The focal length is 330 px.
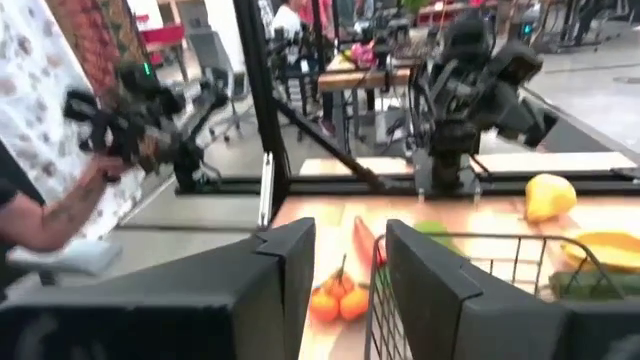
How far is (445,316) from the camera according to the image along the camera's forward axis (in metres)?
0.064

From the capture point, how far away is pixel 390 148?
231.6 cm

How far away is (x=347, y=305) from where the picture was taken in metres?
0.415

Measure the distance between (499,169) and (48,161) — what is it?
2.043m

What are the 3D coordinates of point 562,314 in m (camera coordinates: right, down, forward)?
(0.027, 0.015, 0.036)

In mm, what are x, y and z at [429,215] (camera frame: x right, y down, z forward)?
(205, 72, 614)

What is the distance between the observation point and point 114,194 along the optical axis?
6.974 feet

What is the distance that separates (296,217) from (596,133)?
2.704 metres

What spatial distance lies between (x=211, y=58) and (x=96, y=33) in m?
0.953

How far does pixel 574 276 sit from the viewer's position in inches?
15.91

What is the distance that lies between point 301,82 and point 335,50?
33.9cm

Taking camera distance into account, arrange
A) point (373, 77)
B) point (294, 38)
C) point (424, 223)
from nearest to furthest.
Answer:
point (424, 223), point (373, 77), point (294, 38)

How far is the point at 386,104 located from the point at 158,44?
2.509 m

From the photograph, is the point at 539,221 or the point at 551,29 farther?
the point at 551,29

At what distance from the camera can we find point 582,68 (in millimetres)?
3639

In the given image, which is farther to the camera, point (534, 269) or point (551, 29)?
point (551, 29)

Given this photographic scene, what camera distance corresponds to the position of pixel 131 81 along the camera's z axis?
63.2 centimetres

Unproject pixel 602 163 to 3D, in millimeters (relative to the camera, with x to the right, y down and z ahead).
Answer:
(580, -28, 666)

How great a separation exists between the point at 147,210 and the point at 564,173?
2.359 meters

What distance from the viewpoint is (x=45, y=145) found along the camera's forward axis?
1.670m

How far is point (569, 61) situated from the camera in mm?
3807

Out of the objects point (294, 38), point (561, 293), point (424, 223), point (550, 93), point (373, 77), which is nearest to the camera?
point (561, 293)
